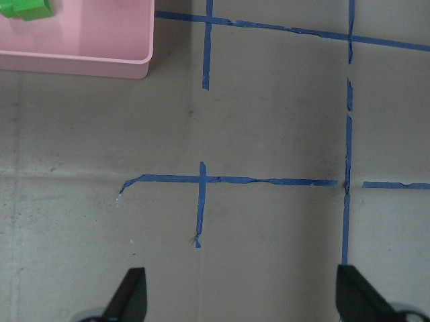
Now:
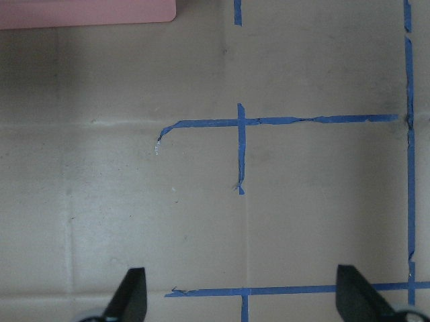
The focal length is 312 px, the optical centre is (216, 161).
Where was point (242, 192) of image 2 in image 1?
[199, 246]
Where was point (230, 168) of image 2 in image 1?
[189, 223]
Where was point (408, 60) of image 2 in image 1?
[348, 134]
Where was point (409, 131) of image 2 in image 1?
[346, 195]
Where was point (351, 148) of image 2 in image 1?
[298, 208]
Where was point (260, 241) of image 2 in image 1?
[212, 292]
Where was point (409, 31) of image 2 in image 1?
[350, 109]
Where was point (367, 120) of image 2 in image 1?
[312, 184]
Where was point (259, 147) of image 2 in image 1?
[217, 204]
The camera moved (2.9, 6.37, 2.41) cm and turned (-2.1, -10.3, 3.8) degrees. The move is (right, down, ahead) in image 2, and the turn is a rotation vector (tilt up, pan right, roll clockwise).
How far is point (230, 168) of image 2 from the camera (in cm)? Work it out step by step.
Same point in image 1: (189, 223)
Lens distortion: small
Corrected for the turn = (189, 223) rotated by (2.1, 10.3, -3.8) degrees = (249, 211)
Shift in y = 211 - 168 = 43 px
Pixels from centre = 211 - 161 = 50 px
Depth = (focal length * move down - pixels from centre * move ahead) / shift = (312 * 6.37 - 50 * 2.41) / 43 = (1987.44 - 120.5) / 43 = 1866.94 / 43 = 43.4 cm
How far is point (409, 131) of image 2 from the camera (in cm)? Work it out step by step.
Same point in image 1: (346, 195)
Lens distortion: small
Corrected for the turn = (346, 195) rotated by (2.1, 10.3, -3.8) degrees = (419, 175)
Shift in y = 175 - 131 = 44 px
Pixels from centre = 175 - 161 = 14 px
Depth = (focal length * move down - pixels from centre * move ahead) / shift = (312 * 6.37 - 14 * 2.41) / 44 = (1987.44 - 33.74) / 44 = 1953.7 / 44 = 44.4 cm
